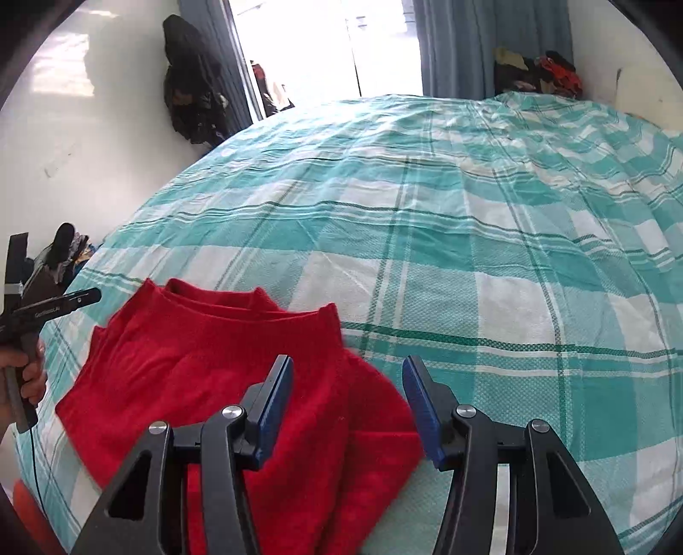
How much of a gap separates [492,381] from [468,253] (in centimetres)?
13.8

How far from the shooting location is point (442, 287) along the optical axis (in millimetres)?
226

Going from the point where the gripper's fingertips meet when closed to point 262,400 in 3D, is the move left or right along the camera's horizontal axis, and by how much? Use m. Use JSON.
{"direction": "left", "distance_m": 0.030}

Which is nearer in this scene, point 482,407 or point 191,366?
point 482,407

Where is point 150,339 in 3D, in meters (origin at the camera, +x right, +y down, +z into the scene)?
(-0.211, 0.050, 0.225)

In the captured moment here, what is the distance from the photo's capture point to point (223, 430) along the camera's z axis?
64mm

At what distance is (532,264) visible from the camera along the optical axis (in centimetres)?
22.5

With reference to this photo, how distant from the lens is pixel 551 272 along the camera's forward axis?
0.699ft

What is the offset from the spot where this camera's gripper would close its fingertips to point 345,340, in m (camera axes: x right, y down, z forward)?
(-0.001, 0.001, 0.075)

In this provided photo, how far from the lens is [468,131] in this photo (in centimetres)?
53.6

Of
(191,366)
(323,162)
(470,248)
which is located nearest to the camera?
(191,366)

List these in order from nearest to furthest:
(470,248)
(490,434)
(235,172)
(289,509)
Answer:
(490,434)
(289,509)
(470,248)
(235,172)

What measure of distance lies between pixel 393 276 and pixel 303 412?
144 millimetres

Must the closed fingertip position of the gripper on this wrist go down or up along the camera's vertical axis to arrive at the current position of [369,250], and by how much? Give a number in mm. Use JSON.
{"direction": "up", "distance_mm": 81}

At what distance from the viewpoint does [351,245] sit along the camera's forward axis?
10.92 inches

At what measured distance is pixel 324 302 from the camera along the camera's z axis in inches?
9.14

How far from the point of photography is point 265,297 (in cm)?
22.8

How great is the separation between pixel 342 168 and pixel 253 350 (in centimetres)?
34.3

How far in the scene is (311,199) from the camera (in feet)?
1.167

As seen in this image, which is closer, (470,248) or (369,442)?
(369,442)

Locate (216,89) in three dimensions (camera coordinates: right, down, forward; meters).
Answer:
(-1.071, -1.696, 1.483)

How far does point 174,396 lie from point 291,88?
316.9 cm

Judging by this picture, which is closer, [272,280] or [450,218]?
[272,280]

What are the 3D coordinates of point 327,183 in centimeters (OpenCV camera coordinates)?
(-2.8, -17.0, 38.2)

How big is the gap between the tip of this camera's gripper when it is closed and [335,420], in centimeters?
5.4

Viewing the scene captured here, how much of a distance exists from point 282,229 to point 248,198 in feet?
0.473

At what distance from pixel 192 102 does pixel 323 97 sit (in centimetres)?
135.6
